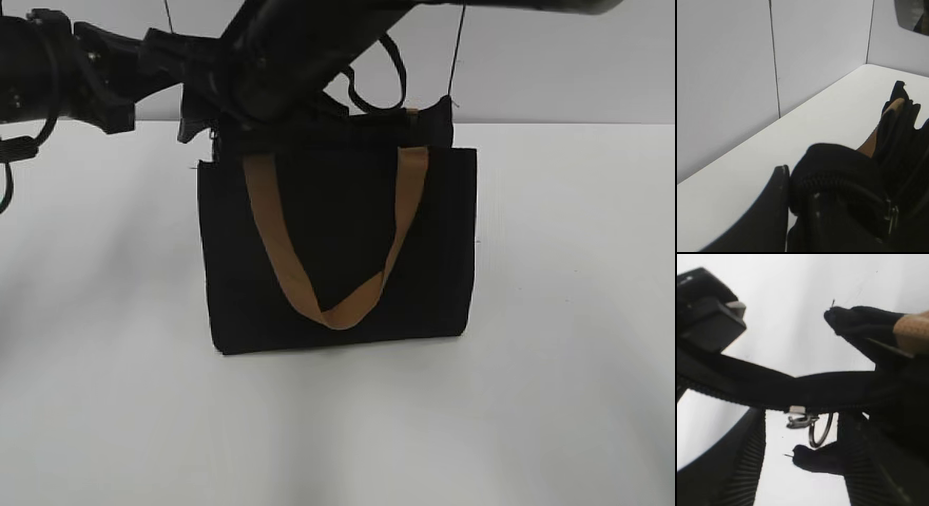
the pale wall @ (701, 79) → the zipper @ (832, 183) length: 34.1 cm
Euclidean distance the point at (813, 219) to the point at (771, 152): 37.6 cm
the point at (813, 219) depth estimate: 7.8 cm
